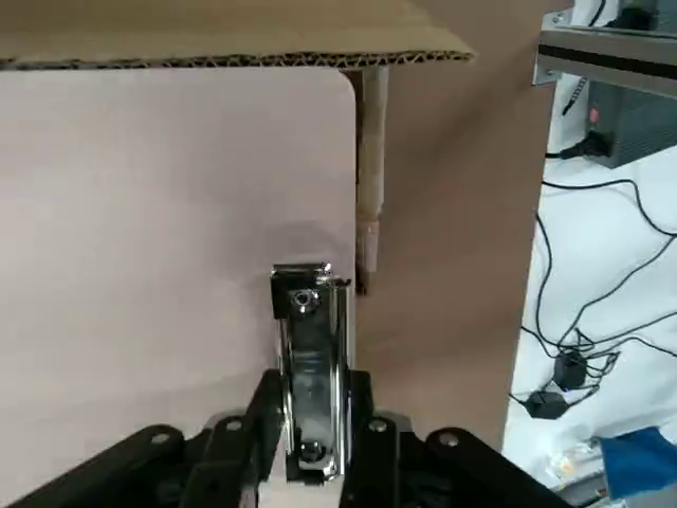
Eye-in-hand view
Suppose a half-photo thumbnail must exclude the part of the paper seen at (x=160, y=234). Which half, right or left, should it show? right
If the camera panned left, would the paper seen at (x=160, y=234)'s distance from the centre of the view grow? no
